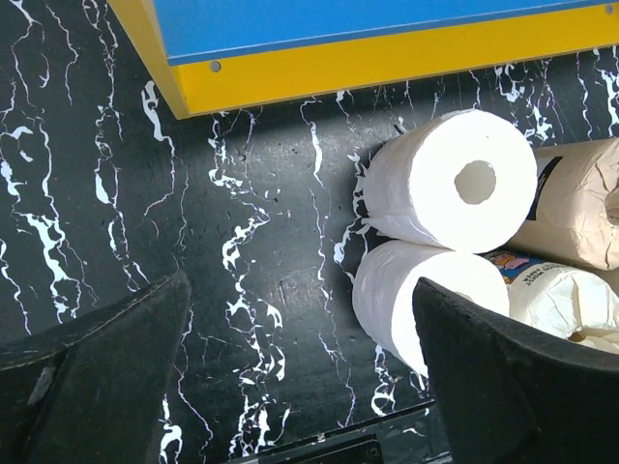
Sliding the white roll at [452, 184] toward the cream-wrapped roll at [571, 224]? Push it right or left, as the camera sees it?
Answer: right
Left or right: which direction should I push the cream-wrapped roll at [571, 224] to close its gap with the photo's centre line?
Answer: left
